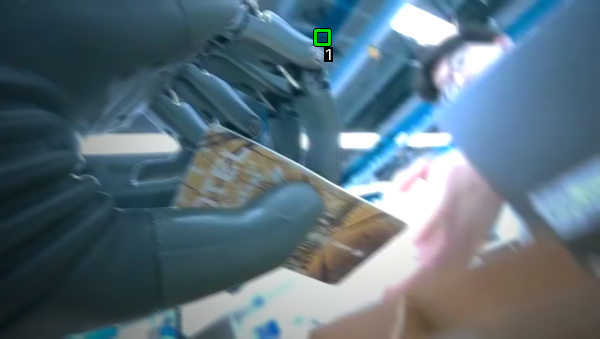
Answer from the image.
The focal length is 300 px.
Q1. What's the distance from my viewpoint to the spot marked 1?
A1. The spot marked 1 has a depth from the camera of 2.50 m.

